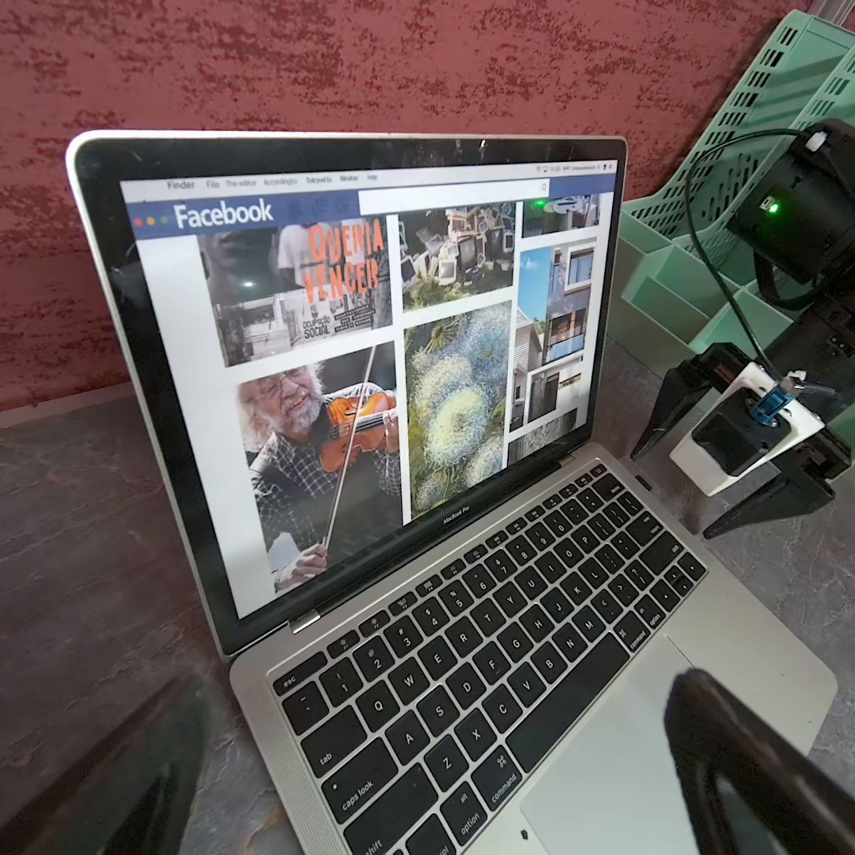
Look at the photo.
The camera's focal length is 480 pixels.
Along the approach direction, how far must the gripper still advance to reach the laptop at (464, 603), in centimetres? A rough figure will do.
Roughly 14 cm

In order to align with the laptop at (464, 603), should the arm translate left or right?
Right

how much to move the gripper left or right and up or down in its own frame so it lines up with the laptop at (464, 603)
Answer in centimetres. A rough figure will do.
2 cm right, then 13 cm down

